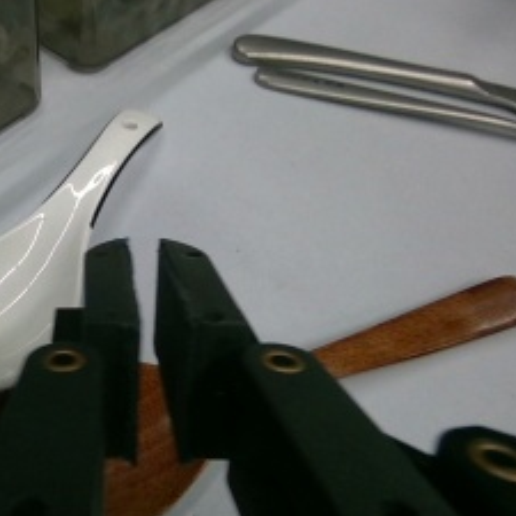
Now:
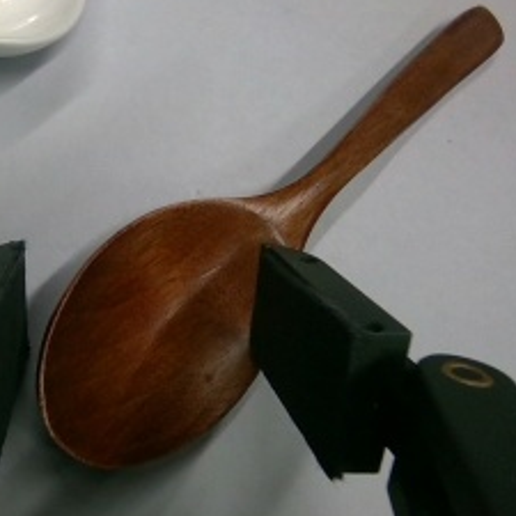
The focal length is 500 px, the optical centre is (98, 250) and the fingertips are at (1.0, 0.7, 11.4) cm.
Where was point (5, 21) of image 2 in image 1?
[2, 346]
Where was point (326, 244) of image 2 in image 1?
out of view
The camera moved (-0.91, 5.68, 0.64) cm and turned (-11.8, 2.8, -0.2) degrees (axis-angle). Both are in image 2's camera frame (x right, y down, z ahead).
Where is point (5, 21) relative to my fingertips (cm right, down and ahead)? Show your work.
In image 1: (2, 346)
Lens distortion: small
Without the rotation = (2, 346) rotated by (11.8, -2.8, 0.2) degrees = (-22, 242)
Shift in y = 242 - 21 = 221 px
Pixels from centre = 242 - 250 = -8 px
Depth = (focal length · move down - pixels from centre · move ahead) / shift = (500 · 5.68 - (-8) · 0.64) / 221 = (2840 - (-5.12)) / 221 = 2845.12 / 221 = 12.9 cm
Right of the camera = (x - centre x) · depth / focal length = (5 - 98) · 12.9 / 500 = -2.4 cm
Down from the camera = (y - centre y) · depth / focal length = (21 - 250) · 12.9 / 500 = -5.9 cm
From the fingertips = (right, down, depth) - fingertips = (-2.4, -5.9, 12.9) - (1.0, 0.7, 11.4) = (-3.4, -6.6, 1.5) cm
Between the fingers? no
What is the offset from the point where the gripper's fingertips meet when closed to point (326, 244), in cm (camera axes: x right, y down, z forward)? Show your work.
In image 1: out of view, so can't triangulate
Depth by eye ≈ 12.3 cm
Right of the camera = (x - centre x) · depth / focal length = (326 - 98) · 12.3 / 500 = 5.6 cm
Down from the camera = (y - centre y) · depth / focal length = (244 - 250) · 12.3 / 500 = -0.1 cm
From the fingertips = (right, down, depth) - fingertips = (5.6, -0.1, 12.3) - (1.0, 0.7, 11.4) = (4.6, -0.8, 0.9) cm
Between the fingers? maybe
